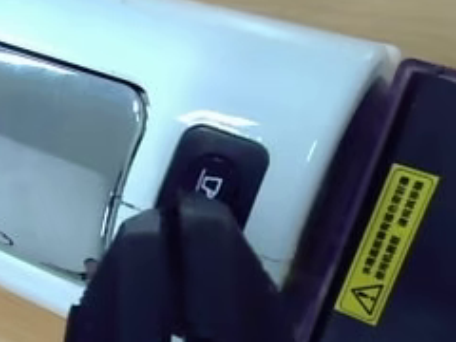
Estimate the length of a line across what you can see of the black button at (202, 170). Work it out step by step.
True size ≈ 1.9 cm
Edges: (172, 161), (257, 189)
Size in the image = √((257 − 172)² + (189 − 161)²) = 89 px
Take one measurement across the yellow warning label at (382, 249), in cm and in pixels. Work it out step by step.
True size ≈ 4.5 cm
Edges: (353, 318), (417, 169)
Size in the image = √((417 − 353)² + (318 − 169)²) = 162 px
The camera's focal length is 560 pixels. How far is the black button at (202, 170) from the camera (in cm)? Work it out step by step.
Depth = focal length × true size / size in the image = 560 × 1.9 / 89 = 12.0 cm
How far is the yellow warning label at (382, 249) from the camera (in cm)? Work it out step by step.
Depth = focal length × true size / size in the image = 560 × 4.5 / 162 = 15.6 cm
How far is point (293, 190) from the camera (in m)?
0.112
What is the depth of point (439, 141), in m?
0.147
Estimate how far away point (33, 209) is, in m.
0.137
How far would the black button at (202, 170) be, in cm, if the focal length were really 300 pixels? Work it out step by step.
Depth = focal length × true size / size in the image = 300 × 1.9 / 89 = 6.4 cm
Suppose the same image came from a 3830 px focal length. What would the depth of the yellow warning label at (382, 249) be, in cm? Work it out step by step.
Depth = focal length × true size / size in the image = 3830 × 4.5 / 162 = 106.4 cm
